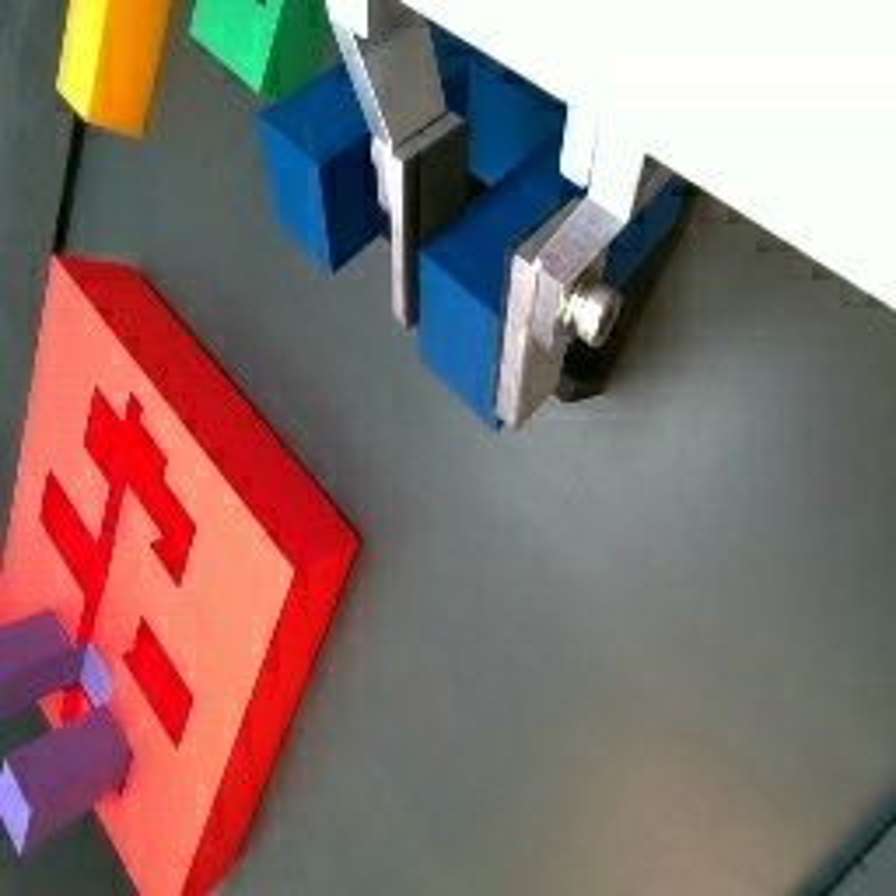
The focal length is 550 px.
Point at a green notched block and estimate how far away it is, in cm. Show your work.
Location: (274, 47)
Edges: (211, 49), (320, 49)
Size in the image = 320 - 211 = 109 px
True size ≈ 5.7 cm
Depth = focal length * true size / size in the image = 550 * 5.7 / 109 = 28.8 cm
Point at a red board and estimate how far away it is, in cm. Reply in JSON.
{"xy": [155, 516], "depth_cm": 32.6}
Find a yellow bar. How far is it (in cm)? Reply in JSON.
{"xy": [110, 61], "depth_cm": 32.9}
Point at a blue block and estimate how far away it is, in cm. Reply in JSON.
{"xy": [463, 267], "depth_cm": 14.5}
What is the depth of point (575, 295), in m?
0.114
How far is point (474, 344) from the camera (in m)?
0.148
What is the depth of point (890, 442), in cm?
18.4
